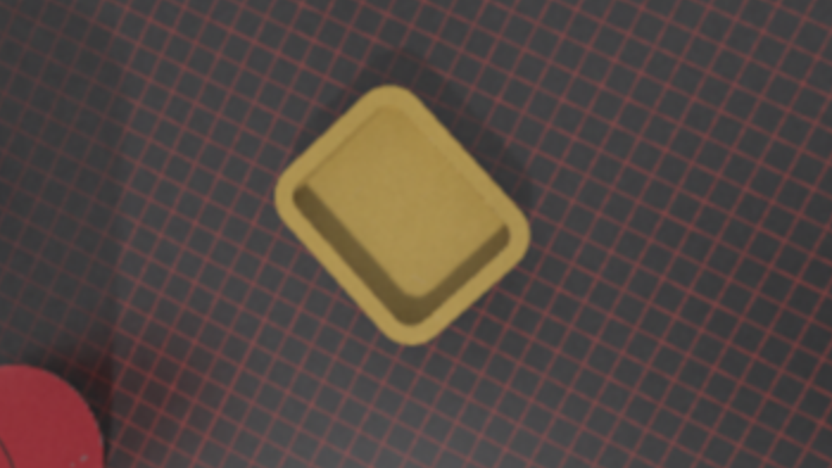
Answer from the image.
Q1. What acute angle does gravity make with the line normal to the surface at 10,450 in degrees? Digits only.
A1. 90

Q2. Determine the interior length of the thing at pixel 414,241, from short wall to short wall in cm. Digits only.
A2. 6

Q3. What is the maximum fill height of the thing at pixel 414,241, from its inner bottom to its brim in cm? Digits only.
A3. 1

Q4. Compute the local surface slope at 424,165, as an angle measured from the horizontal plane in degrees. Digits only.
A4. 0

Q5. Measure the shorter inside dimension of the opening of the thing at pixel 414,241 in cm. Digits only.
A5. 5

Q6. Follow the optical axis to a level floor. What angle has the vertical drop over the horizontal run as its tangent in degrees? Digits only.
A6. 86

